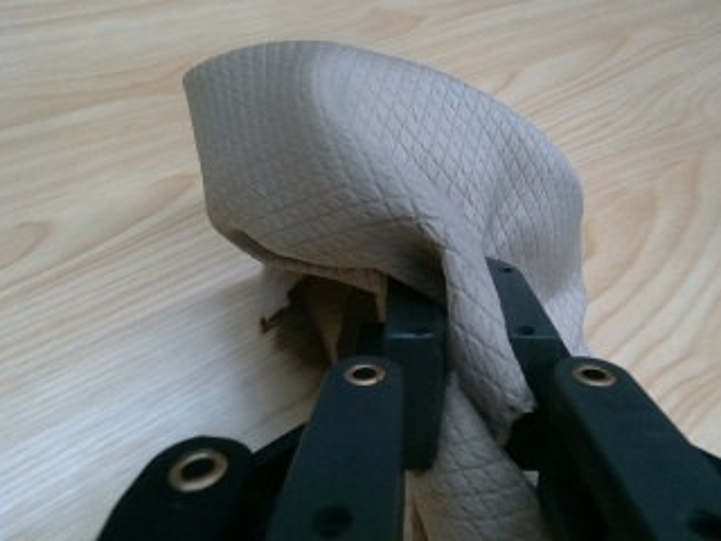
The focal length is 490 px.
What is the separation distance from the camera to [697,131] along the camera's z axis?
262 mm

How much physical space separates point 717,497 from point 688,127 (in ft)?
0.938

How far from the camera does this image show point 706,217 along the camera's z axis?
0.222 metres

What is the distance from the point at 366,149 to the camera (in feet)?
0.286

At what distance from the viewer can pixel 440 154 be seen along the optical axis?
0.324ft

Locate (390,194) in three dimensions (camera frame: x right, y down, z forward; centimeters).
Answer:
(0.5, -1.3, 8.3)

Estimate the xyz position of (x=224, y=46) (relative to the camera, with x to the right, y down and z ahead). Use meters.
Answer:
(-0.064, -0.107, 0.238)

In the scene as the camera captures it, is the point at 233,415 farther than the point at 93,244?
No

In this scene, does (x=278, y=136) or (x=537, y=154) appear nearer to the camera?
(x=278, y=136)

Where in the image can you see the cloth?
(375, 158)

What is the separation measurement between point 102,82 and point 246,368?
144 millimetres

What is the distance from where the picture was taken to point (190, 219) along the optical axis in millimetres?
179

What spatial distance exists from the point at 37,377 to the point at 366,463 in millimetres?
126

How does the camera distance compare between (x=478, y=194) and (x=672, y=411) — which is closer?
(x=478, y=194)

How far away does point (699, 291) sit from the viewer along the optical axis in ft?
0.638

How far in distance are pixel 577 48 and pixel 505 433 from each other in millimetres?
296

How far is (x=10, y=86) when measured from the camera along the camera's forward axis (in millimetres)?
202

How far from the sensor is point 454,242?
0.082 meters
